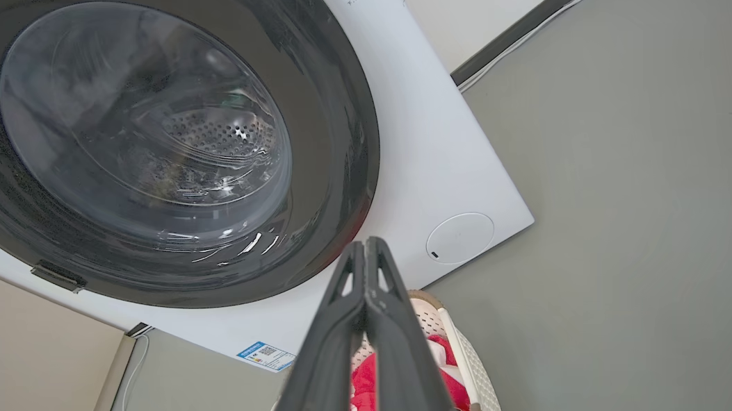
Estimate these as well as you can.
What distance is there between point (584, 232) and point (182, 324)? Measure in centimetres.
65.4
What distance is there between point (440, 183) and point (254, 248)? Measure in centimetres.
26.6
What distance is there between point (681, 372) and point (411, 178)? Measure in centimetres.
36.0
For this image, is the camera closer to point (182, 324) or not, when compared with point (411, 178)? Answer yes or no.
no
Tell me how far into the scene point (322, 91) sits, measured from the camera. Measure in centimetres.
31.7
Let me know the depth of point (584, 232). Measure in centimetres.
50.4
Is point (681, 372) more than 30 centimetres from where the picture was taken? Answer yes or no.
yes
Does the gap between the lens and point (440, 183) exceed 60 centimetres? Answer yes or no.
no
